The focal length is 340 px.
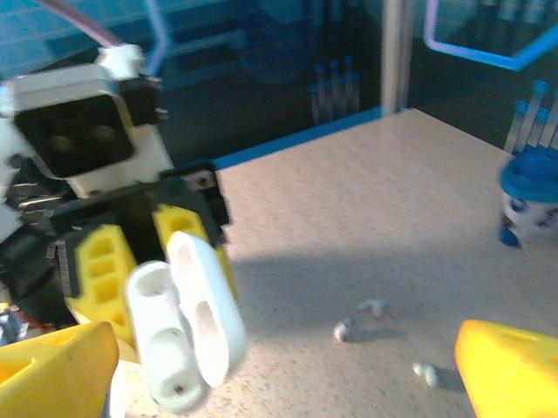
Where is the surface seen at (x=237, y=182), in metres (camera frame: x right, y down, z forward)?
(-0.085, -0.060, 0.679)

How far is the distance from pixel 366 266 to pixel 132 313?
380mm

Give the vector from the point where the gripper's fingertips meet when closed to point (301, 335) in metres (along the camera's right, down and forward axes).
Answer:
(0.023, 0.110, 0.305)

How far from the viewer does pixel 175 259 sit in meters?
0.139

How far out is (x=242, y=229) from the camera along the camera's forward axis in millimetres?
565

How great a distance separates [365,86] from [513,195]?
0.526 m

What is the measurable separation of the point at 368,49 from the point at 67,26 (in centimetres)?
60.4

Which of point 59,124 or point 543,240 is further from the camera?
point 543,240

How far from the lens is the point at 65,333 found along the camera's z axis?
8.3 centimetres

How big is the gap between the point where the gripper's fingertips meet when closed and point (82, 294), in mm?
97

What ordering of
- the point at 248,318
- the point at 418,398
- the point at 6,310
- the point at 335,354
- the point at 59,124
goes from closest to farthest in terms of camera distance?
the point at 59,124, the point at 418,398, the point at 335,354, the point at 248,318, the point at 6,310

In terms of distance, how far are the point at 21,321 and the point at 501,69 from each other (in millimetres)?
859

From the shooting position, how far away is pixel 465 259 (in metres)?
0.449

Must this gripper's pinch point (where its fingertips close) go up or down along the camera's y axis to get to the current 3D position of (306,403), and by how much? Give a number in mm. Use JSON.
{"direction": "down", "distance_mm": 157}

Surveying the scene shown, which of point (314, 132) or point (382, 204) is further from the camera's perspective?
point (314, 132)

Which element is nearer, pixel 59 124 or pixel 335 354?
pixel 59 124

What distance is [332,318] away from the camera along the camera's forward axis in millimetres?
411

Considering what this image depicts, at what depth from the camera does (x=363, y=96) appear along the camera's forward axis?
84.8 cm

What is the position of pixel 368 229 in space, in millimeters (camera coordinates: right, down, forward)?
(134, 26, 521)

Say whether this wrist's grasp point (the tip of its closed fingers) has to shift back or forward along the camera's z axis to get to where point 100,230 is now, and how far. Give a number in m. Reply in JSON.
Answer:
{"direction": "forward", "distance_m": 0.070}

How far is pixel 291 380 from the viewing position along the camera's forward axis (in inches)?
14.14

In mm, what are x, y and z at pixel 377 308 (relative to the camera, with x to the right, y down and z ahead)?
(115, 113, 401)

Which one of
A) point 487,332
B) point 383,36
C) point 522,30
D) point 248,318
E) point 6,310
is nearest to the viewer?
point 487,332

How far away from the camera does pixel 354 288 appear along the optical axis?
44.0 centimetres

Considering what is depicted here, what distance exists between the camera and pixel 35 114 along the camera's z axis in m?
0.132

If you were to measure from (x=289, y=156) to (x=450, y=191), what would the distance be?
0.321m

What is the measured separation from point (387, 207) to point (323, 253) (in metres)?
0.142
